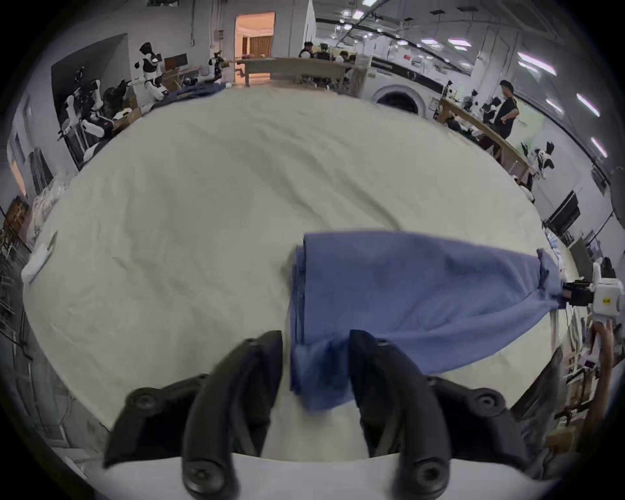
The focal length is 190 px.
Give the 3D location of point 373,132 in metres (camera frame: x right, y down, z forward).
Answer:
(0.148, -0.288, 0.379)

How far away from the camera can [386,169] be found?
28.2cm

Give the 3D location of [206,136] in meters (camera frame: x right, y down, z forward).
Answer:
(-0.205, -0.220, 0.277)

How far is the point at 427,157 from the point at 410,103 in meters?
1.116

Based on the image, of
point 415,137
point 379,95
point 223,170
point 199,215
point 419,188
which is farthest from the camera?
point 379,95

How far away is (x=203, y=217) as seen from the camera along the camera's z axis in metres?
0.184

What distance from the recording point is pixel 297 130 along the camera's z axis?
0.319 meters

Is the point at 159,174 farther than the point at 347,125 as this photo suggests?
No

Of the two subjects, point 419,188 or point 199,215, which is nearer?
point 199,215

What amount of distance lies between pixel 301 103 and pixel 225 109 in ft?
0.777

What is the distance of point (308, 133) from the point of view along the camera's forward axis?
317mm

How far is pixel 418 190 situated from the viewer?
0.267m

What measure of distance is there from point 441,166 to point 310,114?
35.3 cm

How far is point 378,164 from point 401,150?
0.127 meters

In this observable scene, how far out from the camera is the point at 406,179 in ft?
0.910

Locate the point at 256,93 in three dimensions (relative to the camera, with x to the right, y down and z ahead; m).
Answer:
(-0.224, -0.626, 0.541)

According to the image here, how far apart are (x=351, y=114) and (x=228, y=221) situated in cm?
51.3

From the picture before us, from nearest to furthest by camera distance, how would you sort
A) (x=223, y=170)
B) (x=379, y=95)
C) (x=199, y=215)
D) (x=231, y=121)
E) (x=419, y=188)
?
(x=199, y=215) < (x=223, y=170) < (x=419, y=188) < (x=231, y=121) < (x=379, y=95)

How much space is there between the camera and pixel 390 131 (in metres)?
0.417

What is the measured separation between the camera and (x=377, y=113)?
53.7cm

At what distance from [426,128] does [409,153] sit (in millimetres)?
430

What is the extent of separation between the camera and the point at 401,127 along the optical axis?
0.468m

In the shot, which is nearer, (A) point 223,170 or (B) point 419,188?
(A) point 223,170
